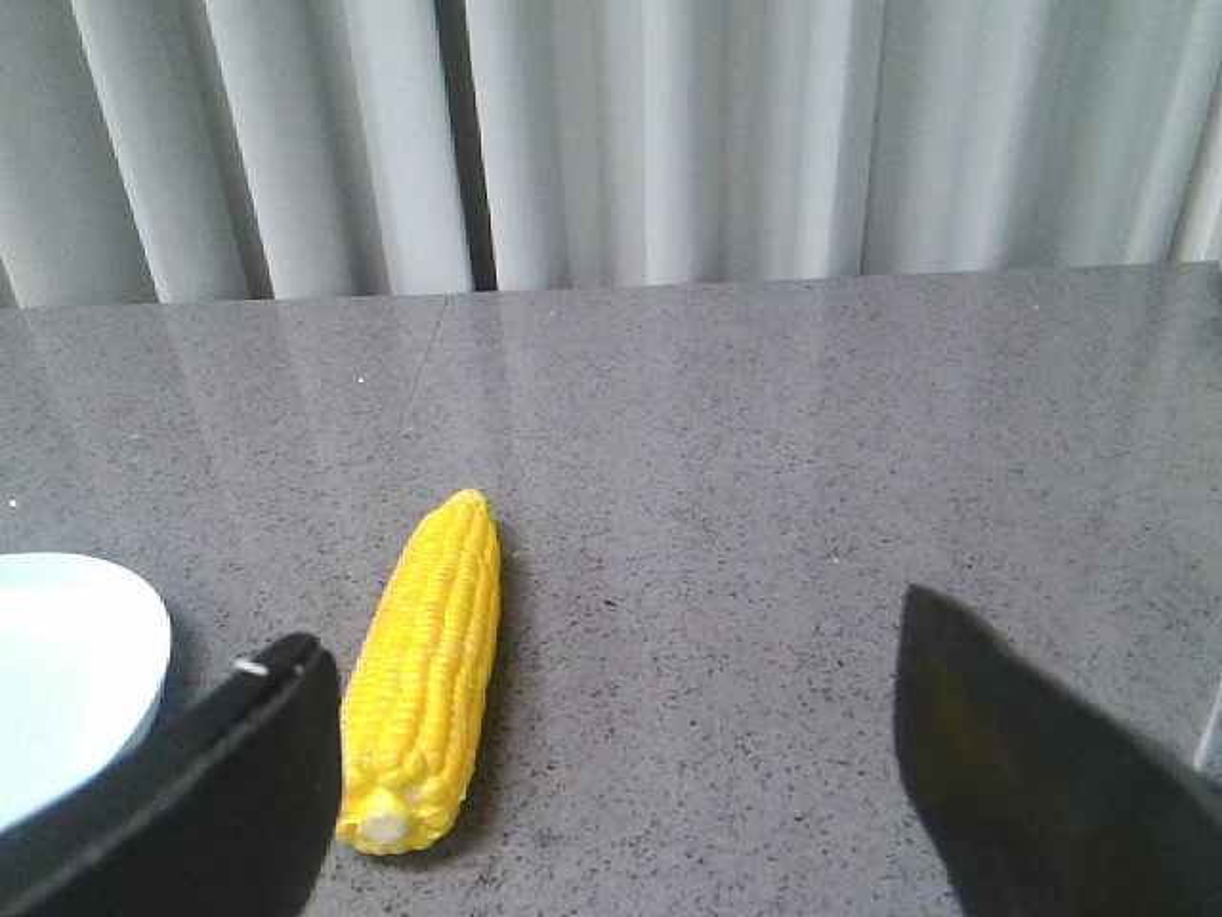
<question>How wide is the corn near (413,702), so I know how far to open the claw? Reply in plain English.</question>
<answer>Close to 1.7 inches.</answer>
<question>what's the real distance the plate near (83,621) to the corn near (413,702)
Reply in plain English.</question>
<answer>That's roughly 7.5 inches.</answer>
